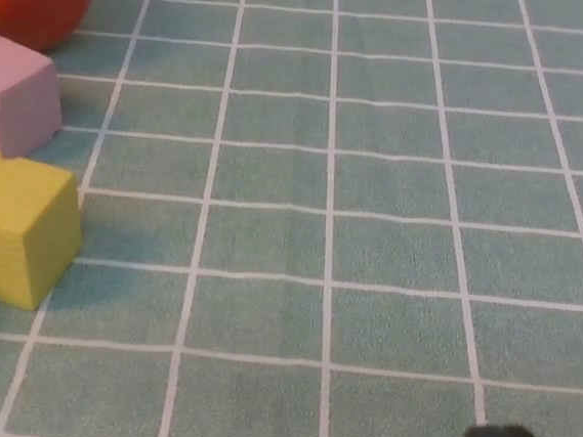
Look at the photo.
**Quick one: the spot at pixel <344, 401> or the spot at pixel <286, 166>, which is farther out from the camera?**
the spot at pixel <286, 166>

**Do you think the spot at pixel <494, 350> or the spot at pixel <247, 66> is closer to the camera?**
the spot at pixel <494, 350>

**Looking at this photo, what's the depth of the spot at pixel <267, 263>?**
around 33.1 cm

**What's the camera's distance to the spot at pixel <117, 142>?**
around 38.0 cm

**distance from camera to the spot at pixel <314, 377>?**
around 29.4 cm

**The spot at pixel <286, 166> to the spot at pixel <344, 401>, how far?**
around 12.0 cm

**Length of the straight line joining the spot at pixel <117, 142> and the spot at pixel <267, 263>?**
around 9.3 cm

